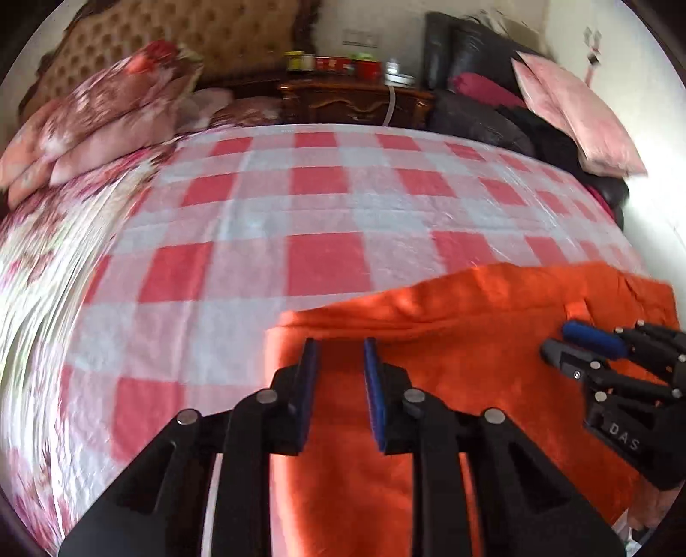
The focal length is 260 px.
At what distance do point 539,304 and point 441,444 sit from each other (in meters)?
0.148

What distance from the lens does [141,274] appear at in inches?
6.45

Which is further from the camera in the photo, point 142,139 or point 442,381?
point 142,139

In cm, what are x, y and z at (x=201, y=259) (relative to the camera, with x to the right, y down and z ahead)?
(-10.3, -1.7, 17.6)

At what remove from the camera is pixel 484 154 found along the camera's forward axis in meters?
0.344

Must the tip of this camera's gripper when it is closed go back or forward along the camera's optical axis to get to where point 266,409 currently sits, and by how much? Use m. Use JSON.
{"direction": "back", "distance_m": 0.062}

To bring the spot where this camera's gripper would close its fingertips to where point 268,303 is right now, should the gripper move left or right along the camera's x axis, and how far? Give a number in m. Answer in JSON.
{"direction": "left", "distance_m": 0.044}

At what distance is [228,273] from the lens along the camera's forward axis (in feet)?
0.557

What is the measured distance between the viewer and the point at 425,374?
0.121 m

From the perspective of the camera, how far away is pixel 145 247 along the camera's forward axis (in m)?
0.181

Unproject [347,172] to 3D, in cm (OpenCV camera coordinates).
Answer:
(0.6, -11.2, 25.8)

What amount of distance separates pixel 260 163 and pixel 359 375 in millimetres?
250

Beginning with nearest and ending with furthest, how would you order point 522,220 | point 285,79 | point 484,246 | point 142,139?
point 484,246, point 522,220, point 142,139, point 285,79

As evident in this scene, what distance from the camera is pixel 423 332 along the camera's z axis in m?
0.127

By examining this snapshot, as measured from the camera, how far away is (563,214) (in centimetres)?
26.9

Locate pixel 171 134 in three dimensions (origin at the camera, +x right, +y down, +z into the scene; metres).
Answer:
(-0.573, -0.495, 0.654)

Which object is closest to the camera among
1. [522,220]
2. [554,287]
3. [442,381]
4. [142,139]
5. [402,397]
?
[402,397]

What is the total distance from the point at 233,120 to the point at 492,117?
2.738 feet

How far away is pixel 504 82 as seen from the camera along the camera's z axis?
700 mm

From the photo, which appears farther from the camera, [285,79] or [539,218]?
[285,79]

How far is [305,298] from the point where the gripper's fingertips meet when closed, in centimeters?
4.4

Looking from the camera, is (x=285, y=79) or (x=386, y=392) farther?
(x=285, y=79)

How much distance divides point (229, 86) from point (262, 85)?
161 millimetres

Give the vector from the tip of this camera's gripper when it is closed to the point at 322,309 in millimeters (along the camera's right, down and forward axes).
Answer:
(-9, -21, 0)

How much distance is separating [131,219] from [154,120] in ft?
2.273

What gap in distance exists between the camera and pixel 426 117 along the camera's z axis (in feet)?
2.765

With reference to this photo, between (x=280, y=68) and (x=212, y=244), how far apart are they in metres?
1.158
